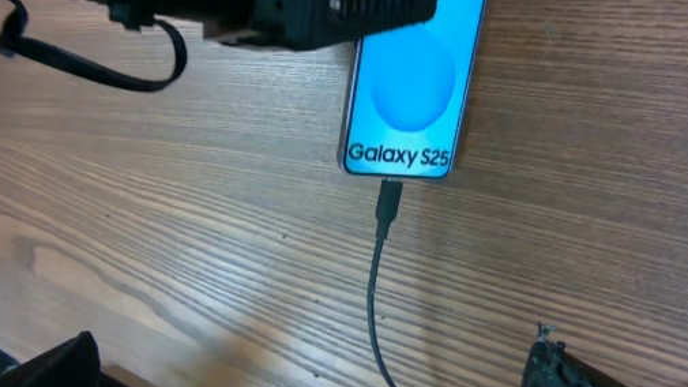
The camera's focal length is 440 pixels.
(1) Distance, please: fingertips to the phone seen at <414, 59>. Use centimetres.
Solution: approximately 17.8 centimeters
